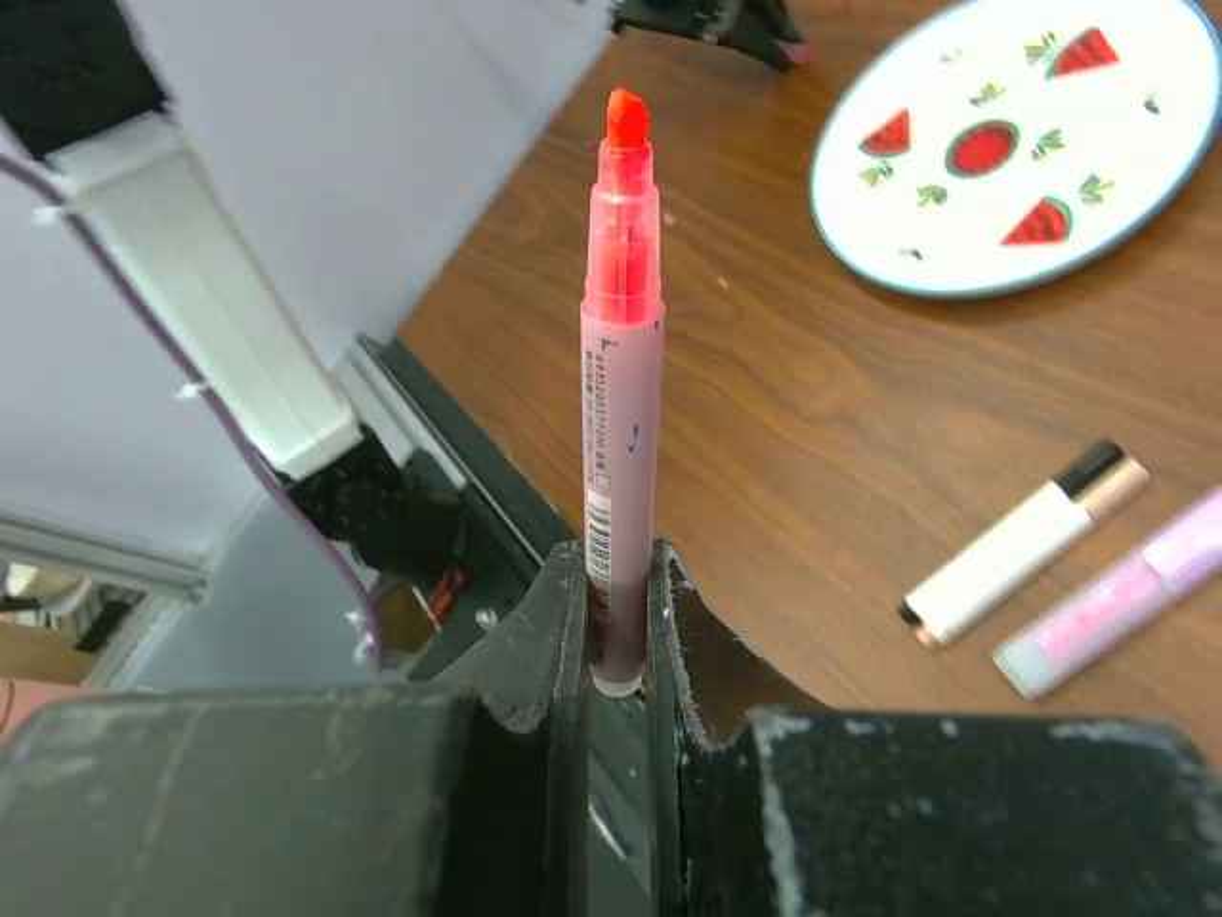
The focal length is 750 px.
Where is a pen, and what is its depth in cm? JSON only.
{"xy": [621, 306], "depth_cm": 9.5}
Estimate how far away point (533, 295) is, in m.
0.623
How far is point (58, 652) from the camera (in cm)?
111.9
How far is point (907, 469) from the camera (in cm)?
39.1
